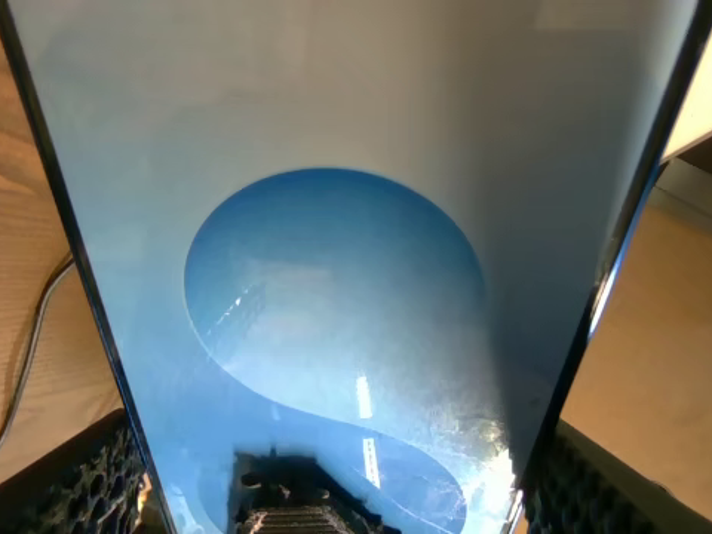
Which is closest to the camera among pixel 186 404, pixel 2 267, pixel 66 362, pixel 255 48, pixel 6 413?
pixel 255 48

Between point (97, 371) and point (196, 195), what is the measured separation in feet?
1.339

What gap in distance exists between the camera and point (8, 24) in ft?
0.206

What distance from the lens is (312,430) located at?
0.091m

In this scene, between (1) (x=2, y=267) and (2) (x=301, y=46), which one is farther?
(1) (x=2, y=267)

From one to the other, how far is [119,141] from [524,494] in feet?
0.302

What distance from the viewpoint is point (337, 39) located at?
0.062m

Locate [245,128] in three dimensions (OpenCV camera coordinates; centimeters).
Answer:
(-1.6, -2.0, 6.7)

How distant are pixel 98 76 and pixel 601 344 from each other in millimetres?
823

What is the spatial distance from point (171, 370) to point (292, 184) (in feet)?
0.135

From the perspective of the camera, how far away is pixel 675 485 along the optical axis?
724 millimetres

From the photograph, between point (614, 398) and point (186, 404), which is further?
point (614, 398)

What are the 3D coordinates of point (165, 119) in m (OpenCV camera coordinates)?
(-0.027, -0.021, 0.067)

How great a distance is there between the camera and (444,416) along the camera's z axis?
87mm

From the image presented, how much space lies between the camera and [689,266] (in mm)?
742

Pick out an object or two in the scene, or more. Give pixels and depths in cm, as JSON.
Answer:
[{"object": "phone", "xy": [337, 297], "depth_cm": 7.9}]

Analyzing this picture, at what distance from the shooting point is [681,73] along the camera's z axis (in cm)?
6.3

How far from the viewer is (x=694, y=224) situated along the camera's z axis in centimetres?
74.5
